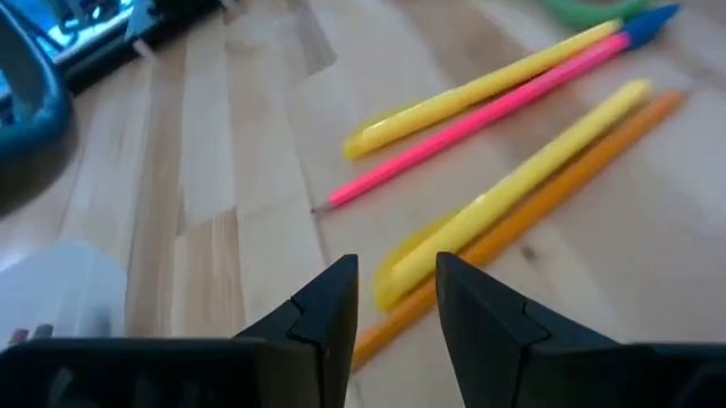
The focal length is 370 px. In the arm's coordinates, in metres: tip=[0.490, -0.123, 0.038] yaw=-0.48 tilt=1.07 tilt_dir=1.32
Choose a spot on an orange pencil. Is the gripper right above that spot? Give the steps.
Orange pencil: pixel (558, 190)
Going straight down, the gripper lands at: (428, 311)
Gap right in the picture ≈ 0.055 m
Gap up in the picture ≈ 0.038 m
Picture right, in the arm's axes = (cos(yaw), sin(yaw)) = (cos(-0.48), sin(-0.48)) = (0.887, -0.462)
Picture up, in the arm's axes = (-sin(yaw), cos(yaw)) = (0.462, 0.887)
Move = gap right × picture right + gap up × picture up = 0.055 × (0.887, -0.462) + 0.038 × (0.462, 0.887) = (0.066, 0.008) m
New position = tip + move = (0.490, -0.123) + (0.066, 0.008) = (0.556, -0.115) m
Distance to move = √(0.066² + 0.008²) = 0.066 m
Lined up (within 0.02 m)? 0.066 ≥ 0.02, so no
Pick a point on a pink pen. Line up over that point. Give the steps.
Pink pen: pixel (616, 43)
Going straight down, the gripper lands at: (428, 311)
Gap right in the picture ≈ 0.099 m
Gap up in the picture ≈ 0.102 m
Picture right, in the arm's axes = (cos(yaw), sin(yaw)) = (cos(-0.48), sin(-0.48)) = (0.887, -0.462)
Picture up, in the arm's axes = (-sin(yaw), cos(yaw)) = (0.462, 0.887)
Move = gap right × picture right + gap up × picture up = 0.099 × (0.887, -0.462) + 0.102 × (0.462, 0.887) = (0.135, 0.045) m
New position = tip + move = (0.490, -0.123) + (0.135, 0.045) = (0.625, -0.078) m
Distance to move = √(0.135² + 0.045²) = 0.142 m
Lined up before the move (within 0.02 m)? 0.142 ≥ 0.02, so no
